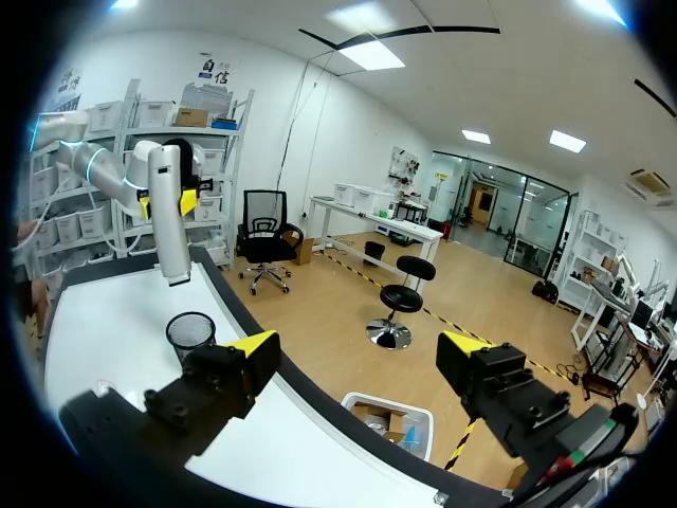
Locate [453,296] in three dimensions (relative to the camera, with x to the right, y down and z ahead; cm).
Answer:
(123.5, 53.2, 255.6)

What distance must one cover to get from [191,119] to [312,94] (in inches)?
65.97

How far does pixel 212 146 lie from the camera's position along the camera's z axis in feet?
5.672

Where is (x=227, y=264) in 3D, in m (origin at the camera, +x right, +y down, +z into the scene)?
(-1.298, 0.101, 2.032)

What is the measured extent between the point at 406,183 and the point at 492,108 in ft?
9.053

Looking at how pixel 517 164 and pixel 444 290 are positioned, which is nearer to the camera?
pixel 444 290

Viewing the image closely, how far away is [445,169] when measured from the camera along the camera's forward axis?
17.314 feet

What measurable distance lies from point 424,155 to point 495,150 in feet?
6.301

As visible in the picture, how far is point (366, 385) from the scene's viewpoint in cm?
119.7

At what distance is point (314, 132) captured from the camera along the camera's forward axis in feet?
8.735

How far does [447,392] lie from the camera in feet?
3.877

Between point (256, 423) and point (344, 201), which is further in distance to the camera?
point (344, 201)

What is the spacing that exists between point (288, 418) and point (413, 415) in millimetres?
797

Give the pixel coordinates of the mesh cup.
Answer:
(191, 334)

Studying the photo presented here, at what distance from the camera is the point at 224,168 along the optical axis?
1.886 metres

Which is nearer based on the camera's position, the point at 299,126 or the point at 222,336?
the point at 222,336

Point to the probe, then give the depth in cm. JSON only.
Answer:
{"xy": [169, 216], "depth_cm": 20.7}

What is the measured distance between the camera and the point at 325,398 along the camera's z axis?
0.316m

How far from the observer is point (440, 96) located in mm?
2691
